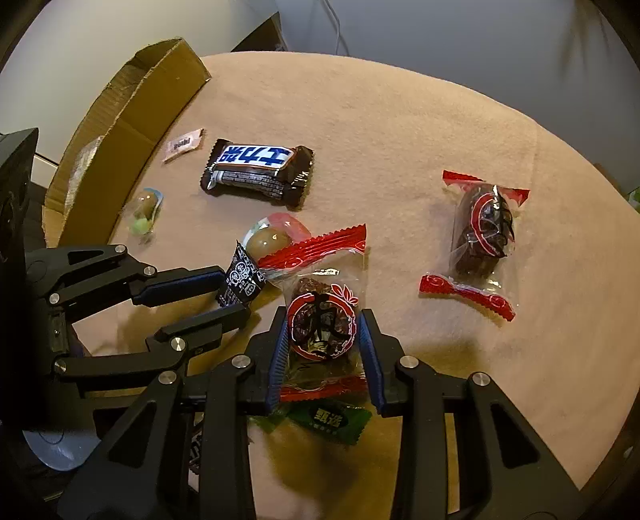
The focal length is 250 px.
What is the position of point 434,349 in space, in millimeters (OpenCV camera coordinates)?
(63, 54, 120)

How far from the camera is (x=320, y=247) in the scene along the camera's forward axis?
121 millimetres

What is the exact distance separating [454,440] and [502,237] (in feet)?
0.404

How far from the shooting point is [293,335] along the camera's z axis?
10.8cm

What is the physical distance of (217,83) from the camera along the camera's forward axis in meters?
0.192

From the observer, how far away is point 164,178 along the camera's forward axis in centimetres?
18.1

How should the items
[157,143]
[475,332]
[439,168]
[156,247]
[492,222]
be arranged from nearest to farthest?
[492,222] < [475,332] < [439,168] < [156,247] < [157,143]

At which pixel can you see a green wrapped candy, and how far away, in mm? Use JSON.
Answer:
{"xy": [332, 420], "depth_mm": 117}

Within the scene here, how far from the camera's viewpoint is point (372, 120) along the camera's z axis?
0.496ft

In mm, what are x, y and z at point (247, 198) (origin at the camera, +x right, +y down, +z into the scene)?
(-50, -37, 159)

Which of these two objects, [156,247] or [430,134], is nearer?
[430,134]

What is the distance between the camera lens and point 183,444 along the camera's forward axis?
0.167ft

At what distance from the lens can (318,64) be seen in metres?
0.171

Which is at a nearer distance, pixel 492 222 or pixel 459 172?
pixel 492 222

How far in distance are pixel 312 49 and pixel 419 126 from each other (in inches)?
26.00

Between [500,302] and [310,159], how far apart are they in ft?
0.454

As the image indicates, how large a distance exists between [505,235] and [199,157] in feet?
0.702

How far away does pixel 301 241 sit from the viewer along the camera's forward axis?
0.400ft
